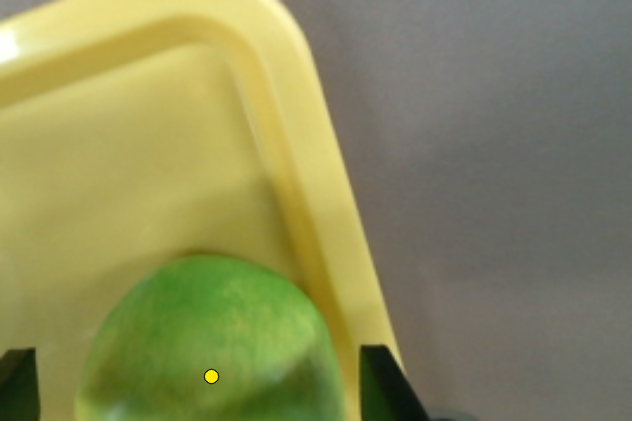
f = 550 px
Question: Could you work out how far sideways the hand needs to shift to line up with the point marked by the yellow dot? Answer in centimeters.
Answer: Right by 0.4 cm.

